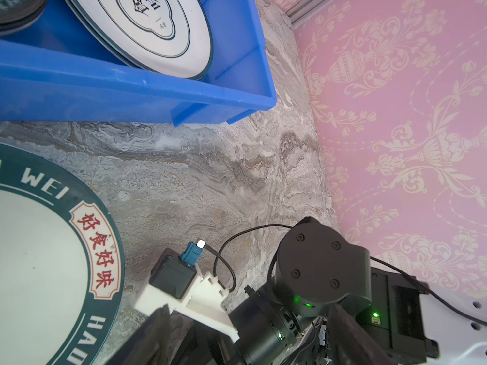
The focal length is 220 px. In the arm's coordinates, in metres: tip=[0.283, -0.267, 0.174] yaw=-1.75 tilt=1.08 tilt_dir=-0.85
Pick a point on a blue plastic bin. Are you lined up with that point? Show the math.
Blue plastic bin: pixel (41, 74)
Spot straight below the gripper: (114, 291)
Gap right in the image ≈ -0.078 m
Gap up in the image ≈ 0.105 m
Image right, in the arm's axes = (cos(yaw), sin(yaw)) = (cos(-1.75), sin(-1.75)) = (-0.178, -0.984)
Image up, in the arm's axes = (-sin(yaw), cos(yaw)) = (0.984, -0.178)
Move = gap right · image right + gap up · image up = -0.078 · (-0.178, -0.984) + 0.105 · (0.984, -0.178) = (0.117, 0.058) m
Target = tip + move = (0.283, -0.267) + (0.117, 0.058) = (0.400, -0.209) m
Length of the move = √(0.117² + 0.058²) = 0.131 m
Lined up (within 0.02 m)? 0.131 ≥ 0.02, so no
